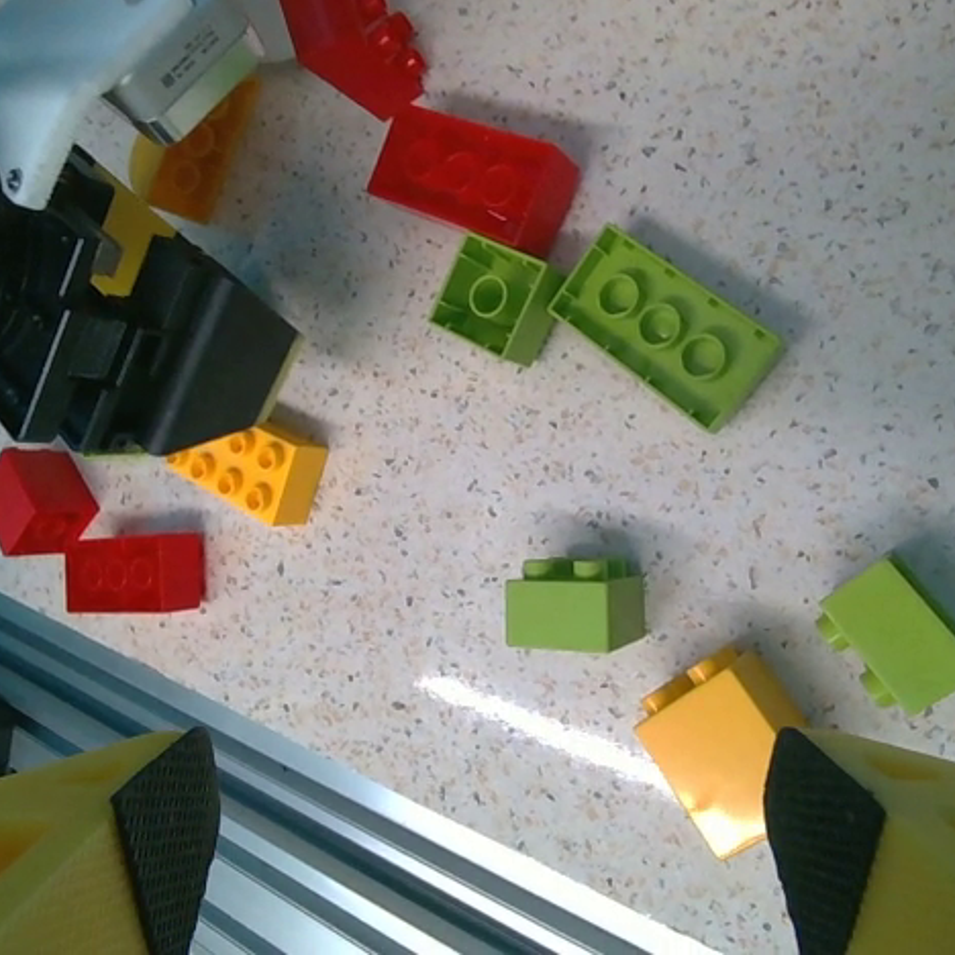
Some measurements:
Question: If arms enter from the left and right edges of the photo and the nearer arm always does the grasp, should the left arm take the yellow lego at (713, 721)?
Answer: no

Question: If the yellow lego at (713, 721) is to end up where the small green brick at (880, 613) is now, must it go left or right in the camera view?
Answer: right

